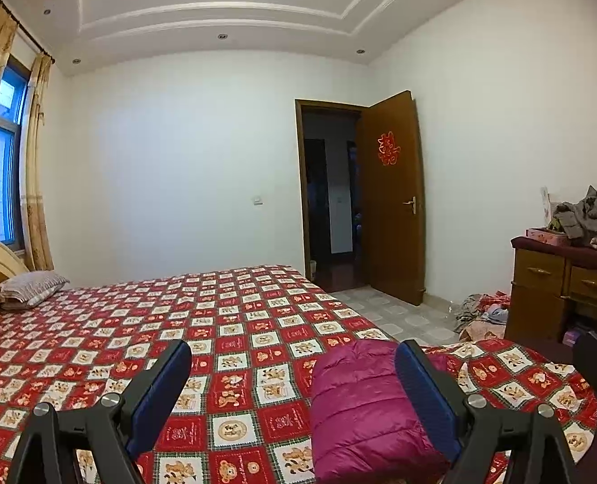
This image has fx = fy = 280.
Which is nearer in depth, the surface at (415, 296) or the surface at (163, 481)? The surface at (163, 481).
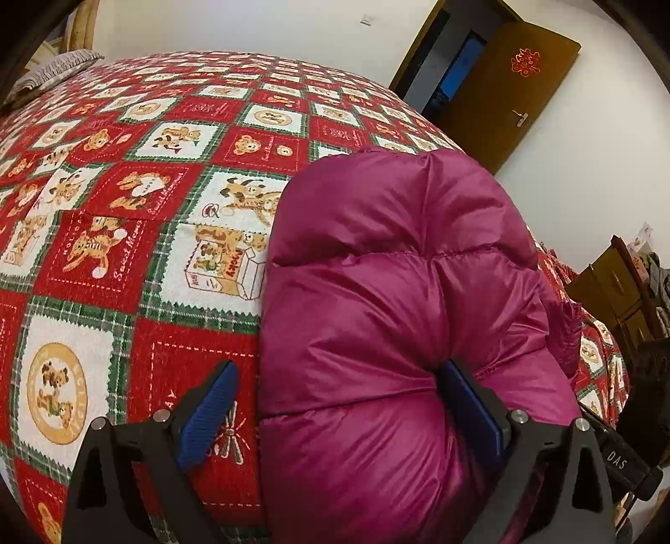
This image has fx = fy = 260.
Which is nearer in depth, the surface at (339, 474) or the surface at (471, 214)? The surface at (339, 474).
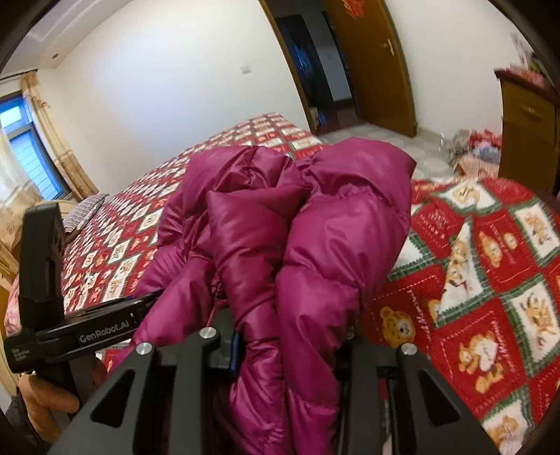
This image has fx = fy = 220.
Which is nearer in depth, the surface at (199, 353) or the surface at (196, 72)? The surface at (199, 353).
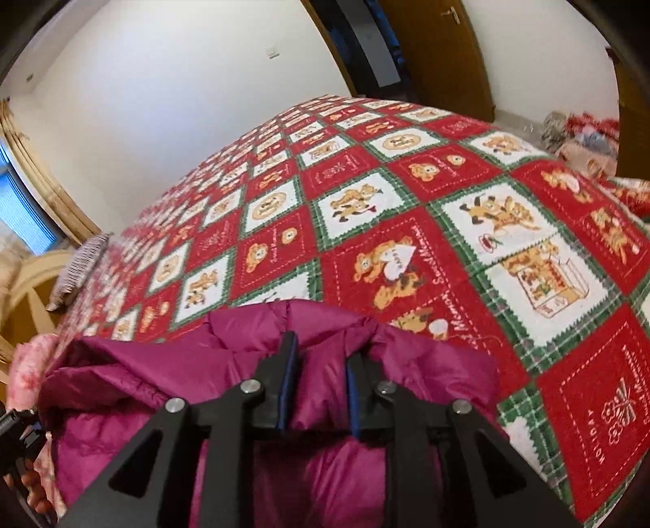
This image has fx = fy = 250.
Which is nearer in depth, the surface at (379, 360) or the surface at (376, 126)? The surface at (379, 360).
